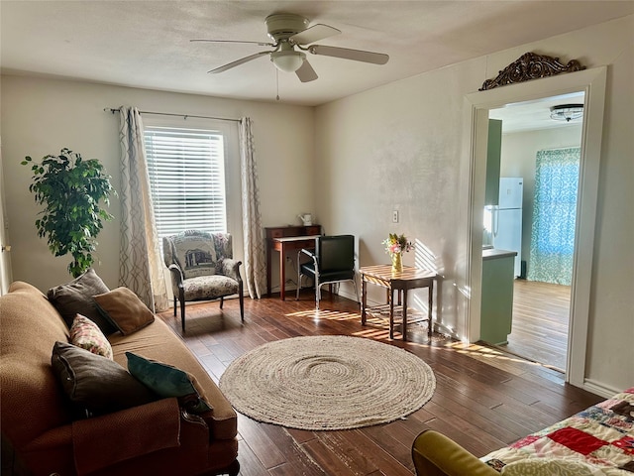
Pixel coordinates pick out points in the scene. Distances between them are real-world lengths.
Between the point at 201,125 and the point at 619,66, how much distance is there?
13.9 feet

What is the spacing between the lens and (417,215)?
14.4ft

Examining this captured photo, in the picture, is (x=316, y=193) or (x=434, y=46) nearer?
(x=434, y=46)

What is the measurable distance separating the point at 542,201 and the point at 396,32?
4993mm

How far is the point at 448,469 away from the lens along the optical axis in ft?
3.64

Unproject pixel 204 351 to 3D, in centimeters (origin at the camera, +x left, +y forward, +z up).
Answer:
(101, 373, -102)

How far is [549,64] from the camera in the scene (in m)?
3.07

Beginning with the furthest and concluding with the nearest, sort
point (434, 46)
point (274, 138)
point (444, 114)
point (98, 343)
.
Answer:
1. point (274, 138)
2. point (444, 114)
3. point (434, 46)
4. point (98, 343)

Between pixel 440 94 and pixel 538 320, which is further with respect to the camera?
pixel 538 320

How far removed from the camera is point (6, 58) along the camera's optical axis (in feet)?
11.5

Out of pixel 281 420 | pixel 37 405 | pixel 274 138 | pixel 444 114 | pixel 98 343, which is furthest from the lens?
pixel 274 138

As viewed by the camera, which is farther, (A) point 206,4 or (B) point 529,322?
(B) point 529,322

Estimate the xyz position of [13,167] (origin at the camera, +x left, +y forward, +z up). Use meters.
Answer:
(3.06, 4.19, 0.71)

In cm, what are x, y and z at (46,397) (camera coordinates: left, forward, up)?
(97, 149, -57)

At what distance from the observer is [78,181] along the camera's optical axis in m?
3.89

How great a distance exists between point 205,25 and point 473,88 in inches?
91.0

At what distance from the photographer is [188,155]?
5.18m

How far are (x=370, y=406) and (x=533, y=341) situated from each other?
218cm

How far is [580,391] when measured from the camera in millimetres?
2963

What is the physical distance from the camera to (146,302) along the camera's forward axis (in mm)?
4828

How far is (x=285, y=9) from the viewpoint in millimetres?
2576

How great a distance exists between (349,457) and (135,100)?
434cm

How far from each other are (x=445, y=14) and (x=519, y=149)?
16.9ft
